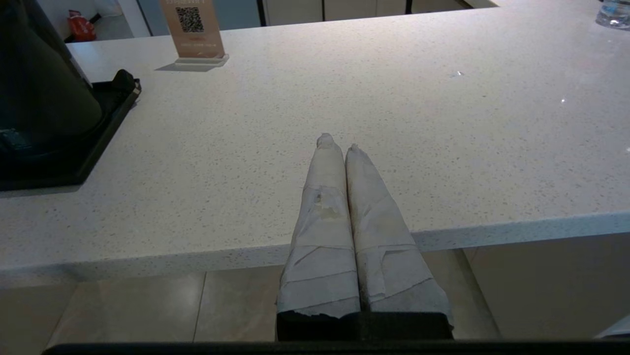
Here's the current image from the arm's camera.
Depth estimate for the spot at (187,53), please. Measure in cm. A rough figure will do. I'd estimate 62 cm.
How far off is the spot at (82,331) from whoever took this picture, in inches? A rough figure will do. 44 in, roughly.
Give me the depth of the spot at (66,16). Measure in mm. The camera is 3007 mm from the spot at (66,16).
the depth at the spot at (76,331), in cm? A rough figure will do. That's 112 cm.
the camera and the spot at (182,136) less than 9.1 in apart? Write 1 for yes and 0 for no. 0
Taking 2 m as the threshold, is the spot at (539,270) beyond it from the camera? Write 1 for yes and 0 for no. 0
